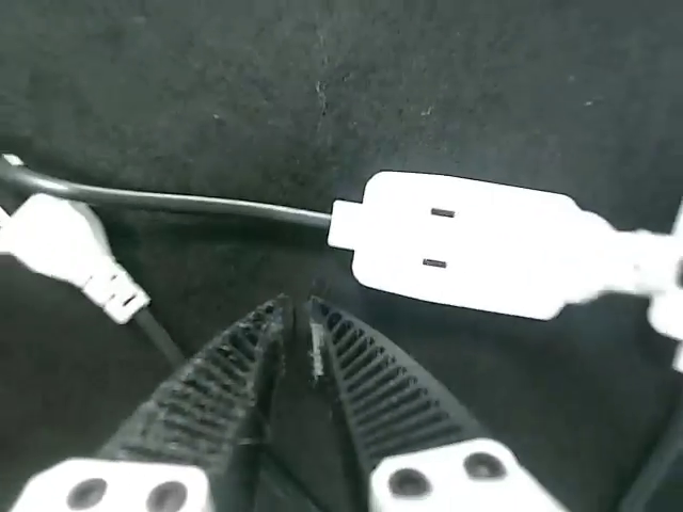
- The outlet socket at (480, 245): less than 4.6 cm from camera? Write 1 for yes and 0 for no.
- 0
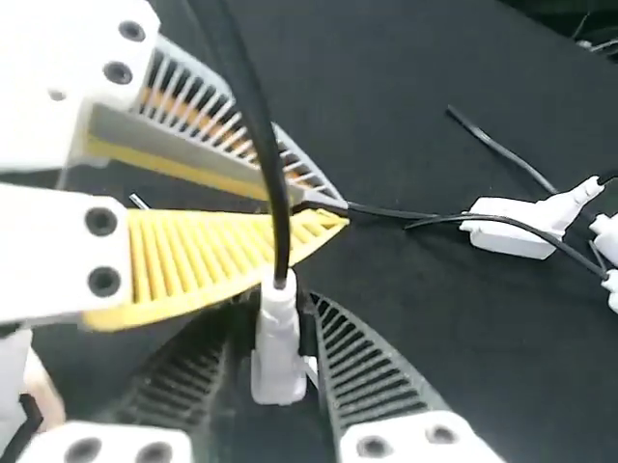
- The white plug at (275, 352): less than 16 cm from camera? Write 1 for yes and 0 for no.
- 1
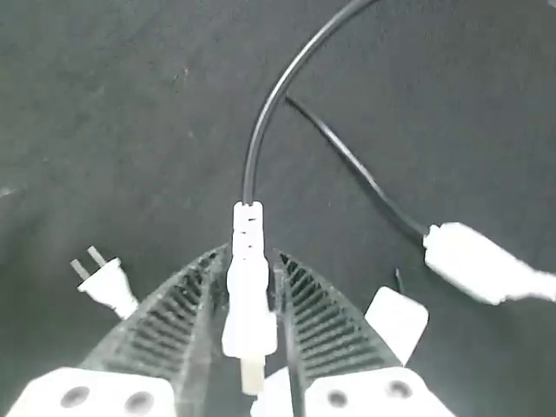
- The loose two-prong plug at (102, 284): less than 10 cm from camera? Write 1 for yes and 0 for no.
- 0
